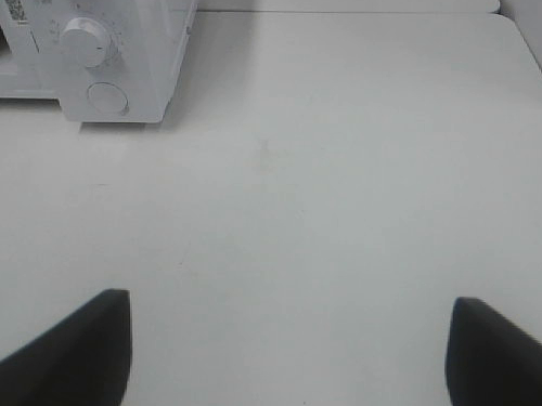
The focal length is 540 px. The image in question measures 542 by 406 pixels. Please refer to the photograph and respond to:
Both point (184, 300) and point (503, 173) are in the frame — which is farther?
point (503, 173)

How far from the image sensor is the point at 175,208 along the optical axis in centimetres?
47.4

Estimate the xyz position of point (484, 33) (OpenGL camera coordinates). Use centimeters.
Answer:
(25.8, 20.6, -64.4)

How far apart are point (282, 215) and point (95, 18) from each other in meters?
0.223

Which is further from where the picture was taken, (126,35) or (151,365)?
(126,35)

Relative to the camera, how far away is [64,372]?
0.089 meters

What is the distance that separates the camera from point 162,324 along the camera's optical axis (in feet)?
1.301

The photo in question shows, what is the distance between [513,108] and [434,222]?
0.186 m

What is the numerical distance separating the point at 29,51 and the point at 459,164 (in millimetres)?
393

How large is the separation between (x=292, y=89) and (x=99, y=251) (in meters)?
0.268

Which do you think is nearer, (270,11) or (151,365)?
(151,365)

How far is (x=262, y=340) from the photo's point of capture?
0.384m

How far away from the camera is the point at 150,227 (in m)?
0.460

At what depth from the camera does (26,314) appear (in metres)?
0.409

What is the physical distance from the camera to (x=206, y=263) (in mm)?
432

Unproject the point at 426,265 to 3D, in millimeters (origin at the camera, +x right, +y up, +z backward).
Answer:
(122, -49, -421)

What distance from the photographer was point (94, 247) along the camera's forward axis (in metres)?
0.448

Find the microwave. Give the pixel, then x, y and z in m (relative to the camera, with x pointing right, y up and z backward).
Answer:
(142, 15), at (-0.107, 0.156, -0.454)
